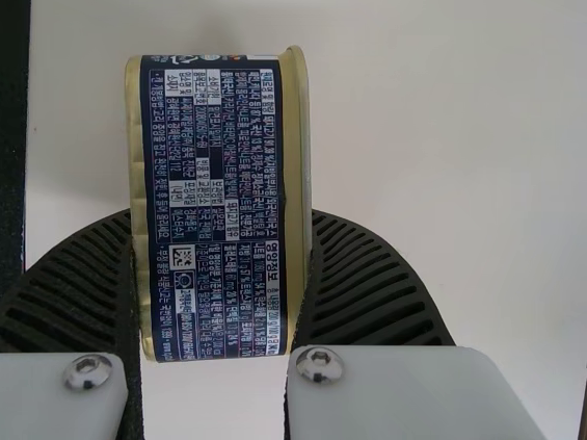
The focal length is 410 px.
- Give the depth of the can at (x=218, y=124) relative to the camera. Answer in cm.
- I'd estimate 10.1 cm.
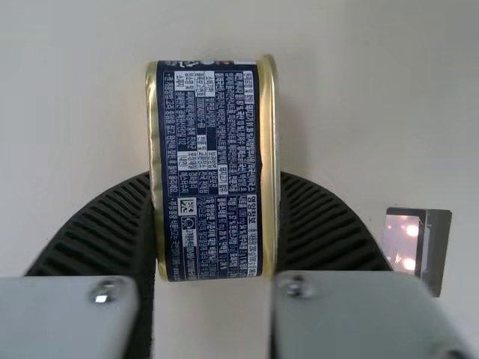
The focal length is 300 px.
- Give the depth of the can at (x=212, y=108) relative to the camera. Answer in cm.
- I'd estimate 10.1 cm.
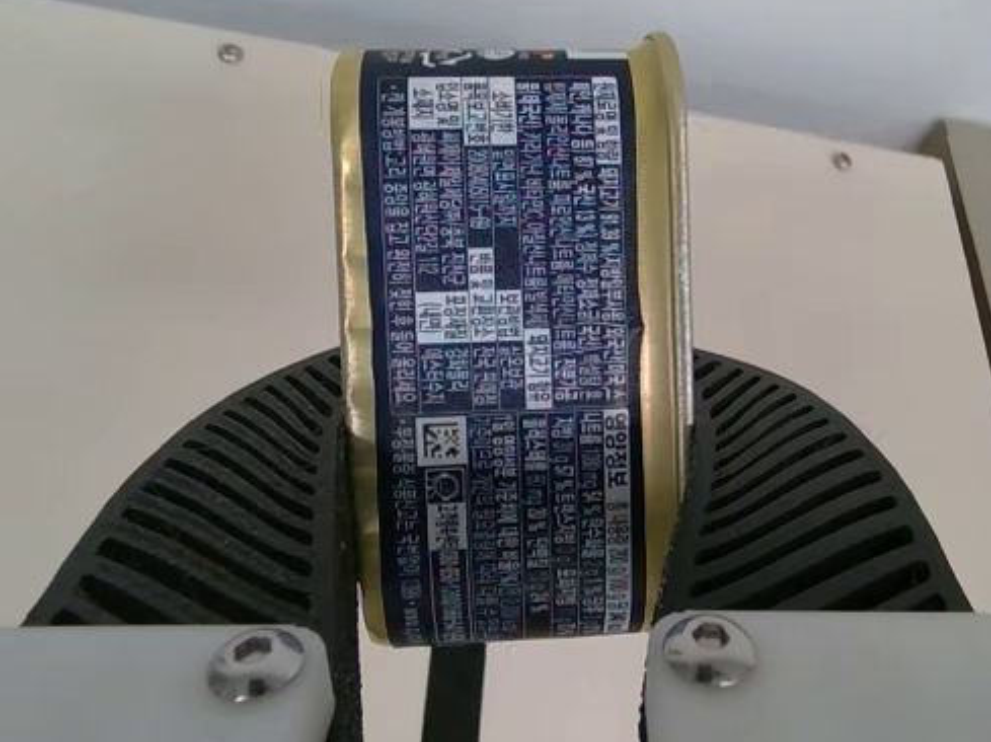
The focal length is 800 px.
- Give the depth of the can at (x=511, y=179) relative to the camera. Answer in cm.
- I'd estimate 10.1 cm.
